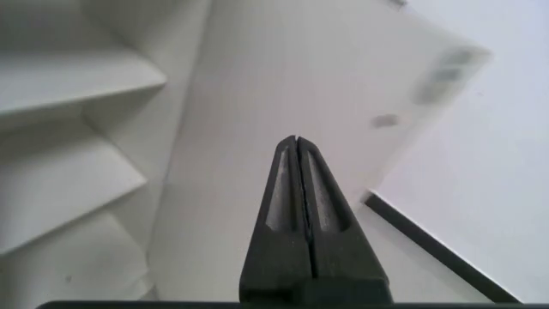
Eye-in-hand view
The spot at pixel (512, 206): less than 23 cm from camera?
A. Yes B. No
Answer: B. No
